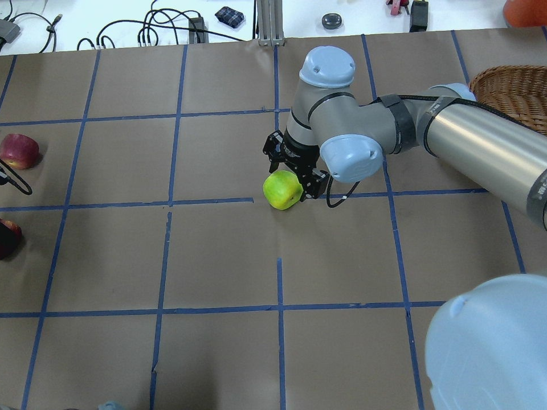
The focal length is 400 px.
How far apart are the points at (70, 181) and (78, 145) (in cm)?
9.8
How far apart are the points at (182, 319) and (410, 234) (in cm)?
49.8
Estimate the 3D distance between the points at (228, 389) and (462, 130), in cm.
58.7
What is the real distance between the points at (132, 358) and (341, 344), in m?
0.400
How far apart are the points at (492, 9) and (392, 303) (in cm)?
97.7
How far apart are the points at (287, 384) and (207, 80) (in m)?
0.748
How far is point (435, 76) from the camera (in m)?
0.994
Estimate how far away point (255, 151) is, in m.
0.940
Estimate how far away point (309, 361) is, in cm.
74.0
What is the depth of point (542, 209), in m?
0.353
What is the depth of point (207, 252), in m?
0.841
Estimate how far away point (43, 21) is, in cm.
127.9
